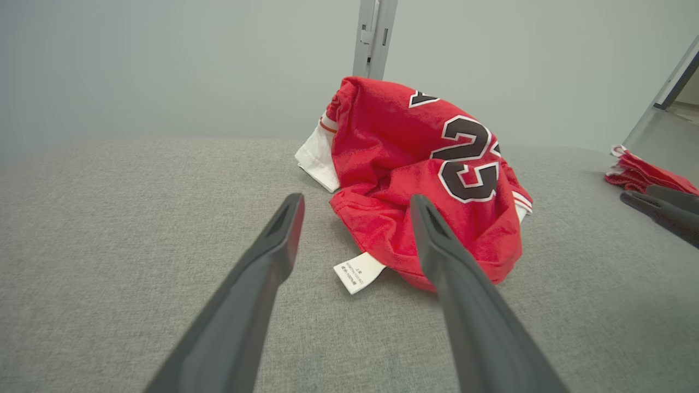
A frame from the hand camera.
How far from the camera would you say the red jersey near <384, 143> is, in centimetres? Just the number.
25.9
